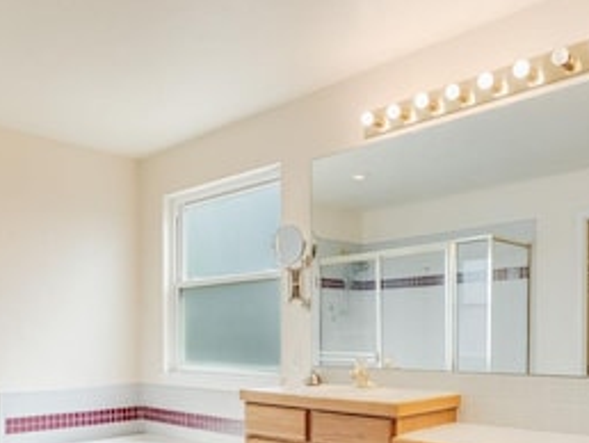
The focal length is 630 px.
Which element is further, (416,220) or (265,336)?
(265,336)

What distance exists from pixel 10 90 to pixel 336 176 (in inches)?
66.3

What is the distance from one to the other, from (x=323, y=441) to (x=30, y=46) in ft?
6.80

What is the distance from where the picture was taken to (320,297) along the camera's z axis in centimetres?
313

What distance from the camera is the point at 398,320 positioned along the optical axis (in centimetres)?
286

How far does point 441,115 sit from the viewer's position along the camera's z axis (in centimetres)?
280

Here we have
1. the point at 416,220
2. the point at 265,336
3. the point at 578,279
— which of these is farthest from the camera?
the point at 265,336

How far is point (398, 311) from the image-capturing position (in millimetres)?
2862

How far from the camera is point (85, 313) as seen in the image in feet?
12.8

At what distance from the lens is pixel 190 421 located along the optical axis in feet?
12.1

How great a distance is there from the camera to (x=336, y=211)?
123 inches

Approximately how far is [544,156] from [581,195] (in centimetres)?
21

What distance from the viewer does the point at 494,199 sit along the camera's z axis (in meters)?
2.62

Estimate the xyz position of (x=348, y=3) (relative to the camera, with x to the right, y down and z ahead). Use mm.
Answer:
(182, -774, 2547)

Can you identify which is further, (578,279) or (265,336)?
(265,336)

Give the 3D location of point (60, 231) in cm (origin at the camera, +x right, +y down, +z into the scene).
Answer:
(-148, 8, 387)

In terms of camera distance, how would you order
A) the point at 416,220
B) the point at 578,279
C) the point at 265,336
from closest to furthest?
the point at 578,279
the point at 416,220
the point at 265,336

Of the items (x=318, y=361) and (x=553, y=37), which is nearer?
(x=553, y=37)

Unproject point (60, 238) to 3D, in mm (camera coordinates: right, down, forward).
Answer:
(-1478, 125, 3858)

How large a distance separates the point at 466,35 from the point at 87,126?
2122mm

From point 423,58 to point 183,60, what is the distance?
105 centimetres

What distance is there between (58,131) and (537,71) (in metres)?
2.61

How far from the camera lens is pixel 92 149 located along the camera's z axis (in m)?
4.12
